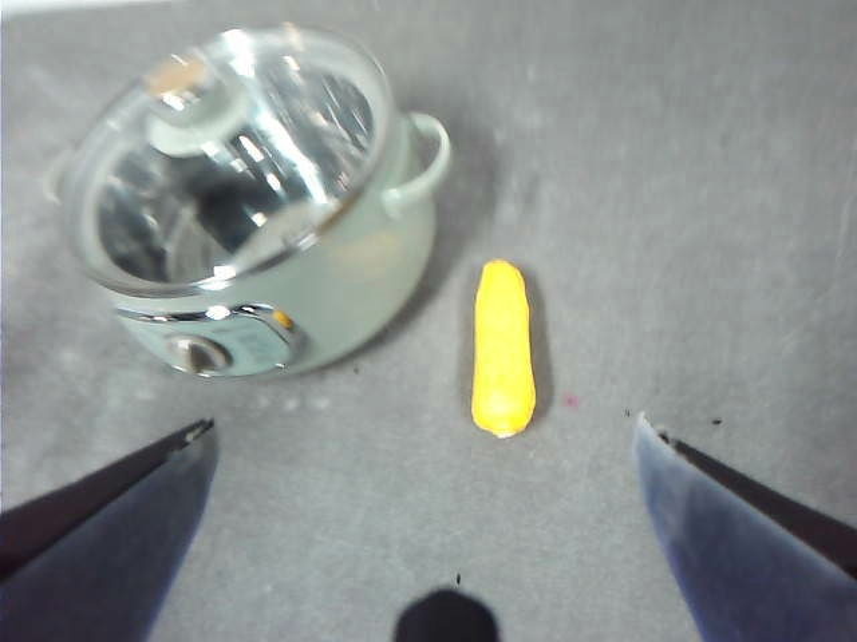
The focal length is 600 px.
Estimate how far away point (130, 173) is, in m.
0.432
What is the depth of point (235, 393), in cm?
46.5
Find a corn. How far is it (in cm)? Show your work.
Location: (502, 348)
Edges: (474, 348), (532, 348)
Size in pixels = 532 − 474 = 58 px
True size ≈ 3.9 cm
Depth = focal length × true size ÷ size in pixels = 600 × 3.9 ÷ 58 = 40.3 cm
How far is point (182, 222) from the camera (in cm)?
47.4
